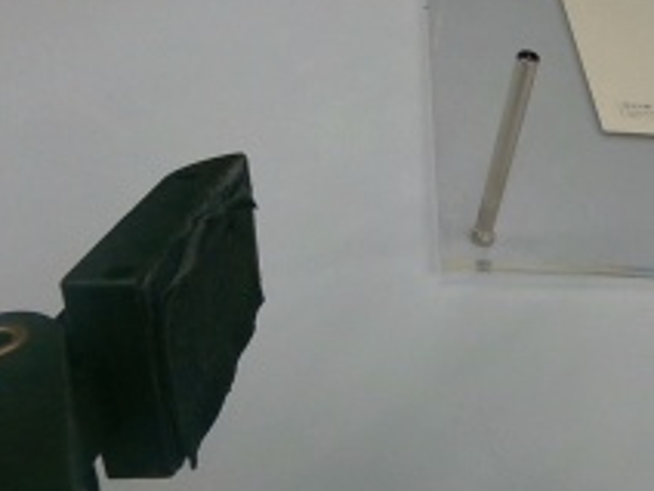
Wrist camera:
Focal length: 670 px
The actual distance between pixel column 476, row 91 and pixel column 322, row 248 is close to 105 mm.
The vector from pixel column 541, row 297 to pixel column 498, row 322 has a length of 17 mm.
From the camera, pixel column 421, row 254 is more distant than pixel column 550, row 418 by 40 mm.
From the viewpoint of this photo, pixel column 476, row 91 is 267 mm away.
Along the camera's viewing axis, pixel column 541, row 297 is 195 mm out.
